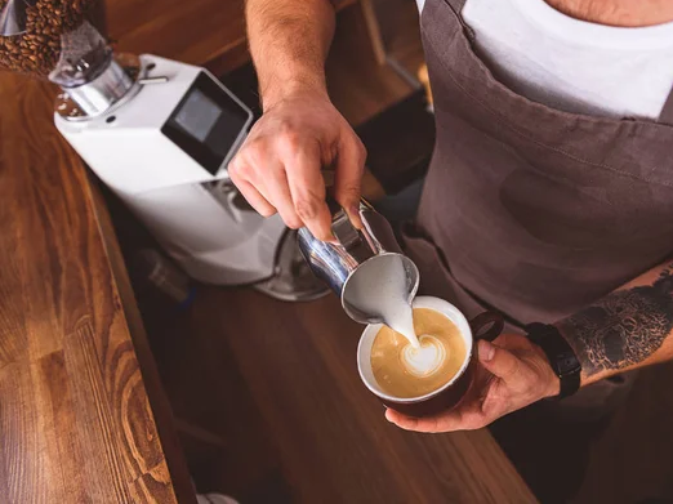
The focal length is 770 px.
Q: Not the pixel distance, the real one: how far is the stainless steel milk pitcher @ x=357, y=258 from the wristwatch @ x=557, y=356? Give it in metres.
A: 0.22m.
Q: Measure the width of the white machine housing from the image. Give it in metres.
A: 0.17m.
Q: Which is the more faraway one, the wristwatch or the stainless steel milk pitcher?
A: The wristwatch.
